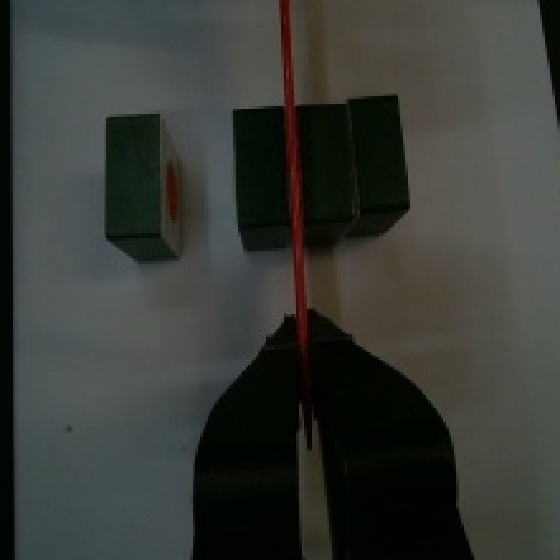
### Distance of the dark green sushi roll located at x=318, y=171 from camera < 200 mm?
Yes

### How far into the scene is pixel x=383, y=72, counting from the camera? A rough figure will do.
Somewhere near 209 mm.

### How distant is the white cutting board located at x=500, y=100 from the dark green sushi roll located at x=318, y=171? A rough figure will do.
I get 129 mm.

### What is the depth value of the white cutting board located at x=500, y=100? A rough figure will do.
The camera is 209 mm from the white cutting board located at x=500, y=100.

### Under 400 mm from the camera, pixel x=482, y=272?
Yes

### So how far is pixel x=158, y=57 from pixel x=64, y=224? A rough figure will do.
About 82 mm apart.

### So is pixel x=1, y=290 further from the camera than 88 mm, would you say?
Yes

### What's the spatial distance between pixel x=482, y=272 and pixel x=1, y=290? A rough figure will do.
Just about 245 mm.

